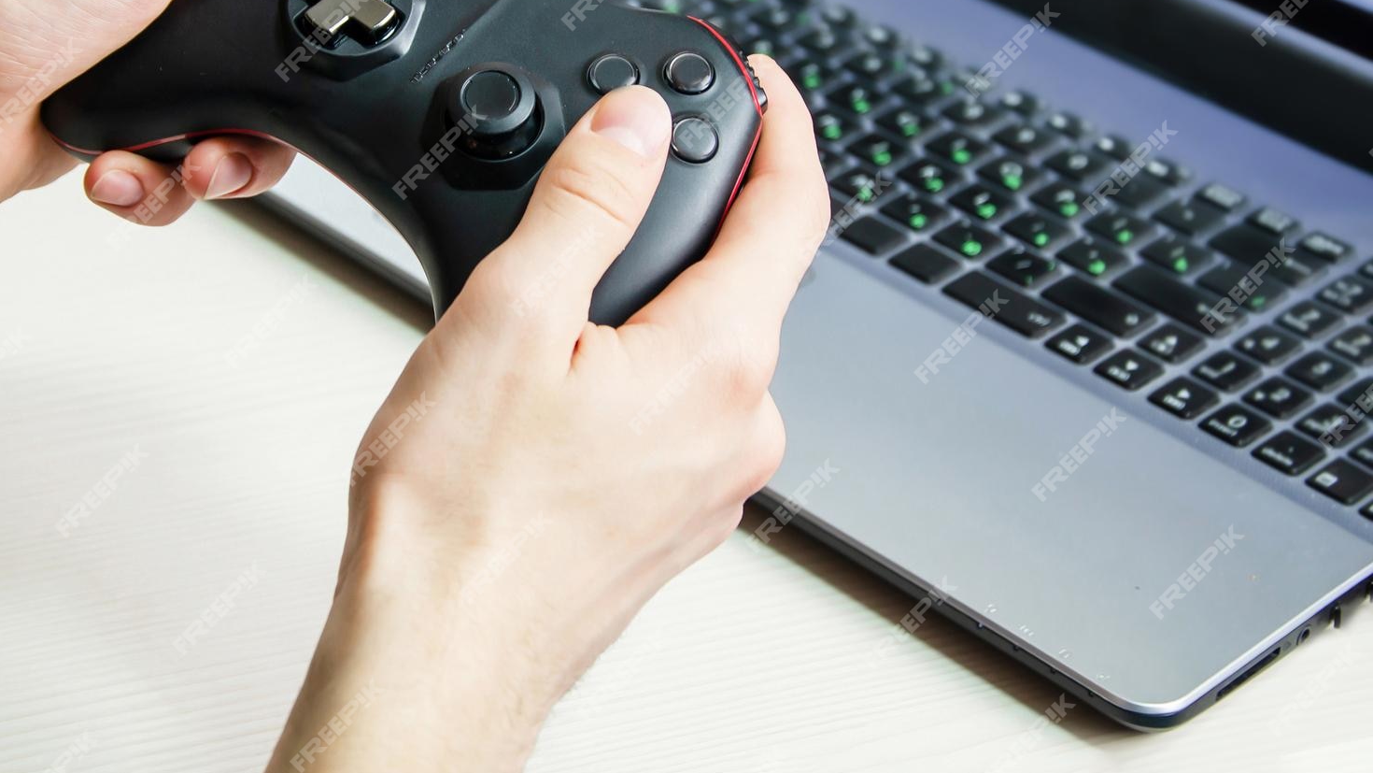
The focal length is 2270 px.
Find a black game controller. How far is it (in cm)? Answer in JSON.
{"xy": [430, 72], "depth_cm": 45.4}
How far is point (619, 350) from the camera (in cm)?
40.5
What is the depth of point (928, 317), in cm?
50.6
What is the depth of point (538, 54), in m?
0.45
